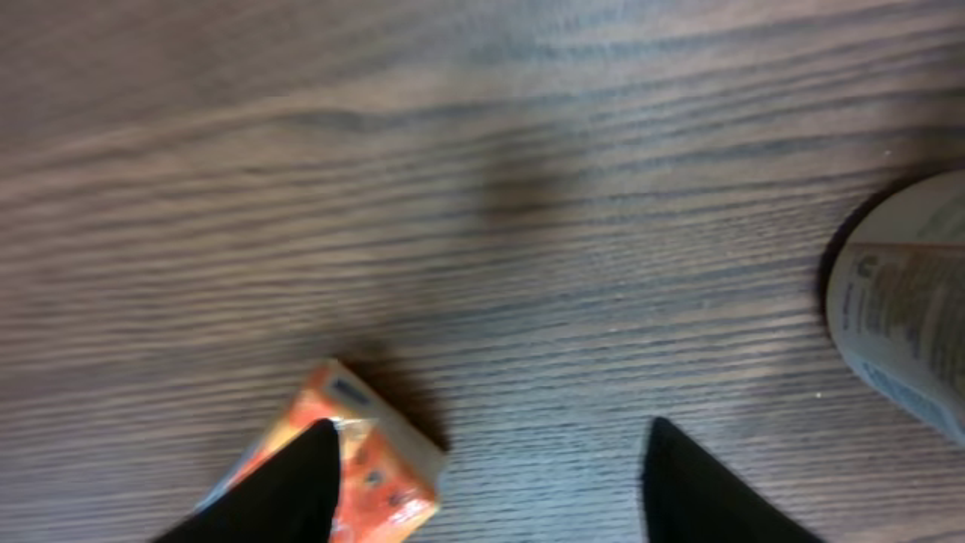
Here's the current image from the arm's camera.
the barcode at (923, 408) distance from fingertips: 10.2 cm
